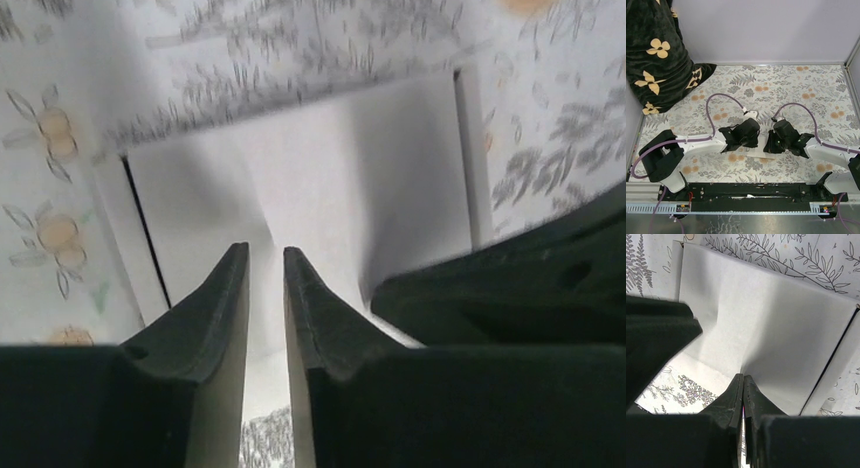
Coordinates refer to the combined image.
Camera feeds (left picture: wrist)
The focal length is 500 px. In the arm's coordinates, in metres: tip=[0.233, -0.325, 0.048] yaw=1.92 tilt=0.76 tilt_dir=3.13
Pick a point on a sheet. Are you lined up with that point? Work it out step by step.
Sheet: pixel (338, 158)
Going straight down, the gripper lands at: (248, 237)
Offset right in the image ≈ 0.031 m
Offset up in the image ≈ 0.027 m
Image right, in the arm's axes = (cos(yaw), sin(yaw)) = (cos(1.92), sin(1.92)) = (-0.342, 0.940)
Image up, in the arm's axes = (-sin(yaw), cos(yaw)) = (-0.940, -0.342)
Move = offset right · image right + offset up · image up = 0.031 · (-0.342, 0.940) + 0.027 · (-0.940, -0.342) = (-0.036, 0.020) m
Goal = tip + move = (0.233, -0.325) + (-0.036, 0.020) = (0.197, -0.305) m
Length of the move = √((-0.036)² + 0.020²) = 0.041 m
Lined up (within 0.02 m)? 0.041 ≥ 0.02, so no
